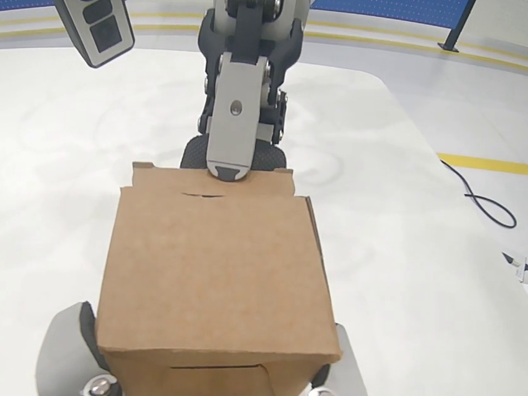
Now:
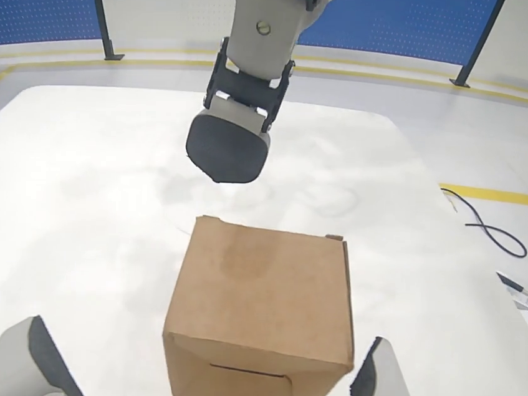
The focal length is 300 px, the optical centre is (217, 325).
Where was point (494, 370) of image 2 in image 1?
[499, 360]
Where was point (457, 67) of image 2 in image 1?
[446, 31]
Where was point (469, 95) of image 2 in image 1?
[457, 59]
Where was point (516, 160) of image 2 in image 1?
[506, 127]
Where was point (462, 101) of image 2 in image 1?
[451, 66]
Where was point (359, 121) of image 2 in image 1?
[346, 80]
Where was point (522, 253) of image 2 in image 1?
[512, 223]
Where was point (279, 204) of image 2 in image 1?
hidden
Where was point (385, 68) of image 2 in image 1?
[372, 31]
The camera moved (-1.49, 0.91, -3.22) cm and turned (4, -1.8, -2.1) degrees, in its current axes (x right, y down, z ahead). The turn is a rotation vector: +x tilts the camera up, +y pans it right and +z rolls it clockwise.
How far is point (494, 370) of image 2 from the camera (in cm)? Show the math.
Same point in image 1: (499, 360)
Lens distortion: too large to triangulate
Depth ≈ 21.2 cm
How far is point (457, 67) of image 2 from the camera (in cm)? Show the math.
Same point in image 1: (446, 31)
Lens distortion: too large to triangulate
Depth ≈ 227.1 cm
